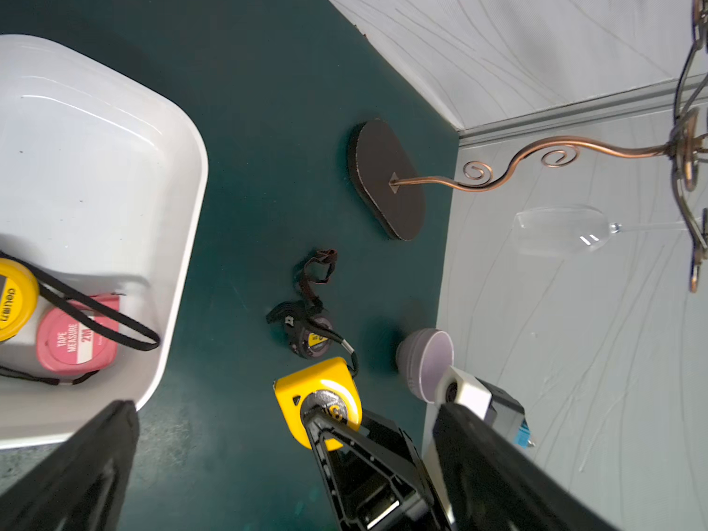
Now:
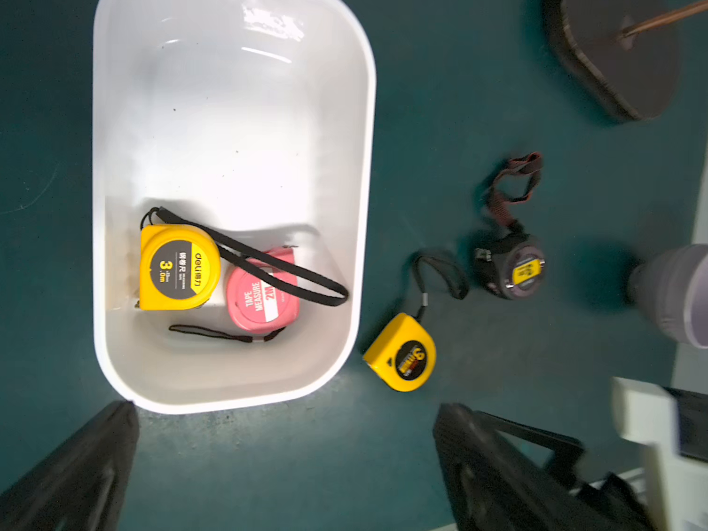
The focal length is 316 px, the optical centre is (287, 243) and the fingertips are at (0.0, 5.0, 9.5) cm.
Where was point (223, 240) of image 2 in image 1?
[47, 279]
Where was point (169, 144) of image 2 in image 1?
[7, 180]
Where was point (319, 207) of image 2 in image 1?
[154, 262]
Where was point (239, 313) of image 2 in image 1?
[47, 353]
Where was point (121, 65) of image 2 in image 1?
out of view
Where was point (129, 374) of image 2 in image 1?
out of view
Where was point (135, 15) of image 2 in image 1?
out of view
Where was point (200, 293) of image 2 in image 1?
[4, 329]
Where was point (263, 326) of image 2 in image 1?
[73, 367]
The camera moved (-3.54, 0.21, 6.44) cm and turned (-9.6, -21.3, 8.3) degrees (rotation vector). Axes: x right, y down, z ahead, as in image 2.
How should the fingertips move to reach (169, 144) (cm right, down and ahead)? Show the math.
In image 1: (7, 180)
Lens distortion: small, but non-square pixels can throw off triangulation
Depth ≈ 23.0 cm
Right of the camera ≈ -8.5 cm
Down from the camera ≈ -6.8 cm
Offset = (right, down, depth) - fingertips = (-8.5, -6.8, 23.0) - (0.0, 5.0, 9.5) = (-8.5, -11.8, 13.5) cm
If I closed now, would that point be between the fingertips? no
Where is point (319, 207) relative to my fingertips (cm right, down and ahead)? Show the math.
In image 1: (154, 262)
Lens distortion: small
Corrected for the turn = (154, 262) rotated by (9.6, 21.3, -8.3) degrees = (278, 218)
Disparity in x = 278 - 319 = -41 px
Pixels from centre = 278 - 287 = -9 px
Depth = (focal length * move right - pixels from centre * move ahead) / disparity = (316 * (-3.54) - (-9) * 6.44) / (-41) = (-1118.64 - (-57.96)) / (-41) = -1060.68 / (-41) = 25.9 cm
Right of the camera ≈ 2.7 cm
Down from the camera ≈ -2.8 cm
Offset = (right, down, depth) - fingertips = (2.7, -2.8, 25.9) - (0.0, 5.0, 9.5) = (2.7, -7.8, 16.4) cm
If I closed now, would that point be between the fingertips? no
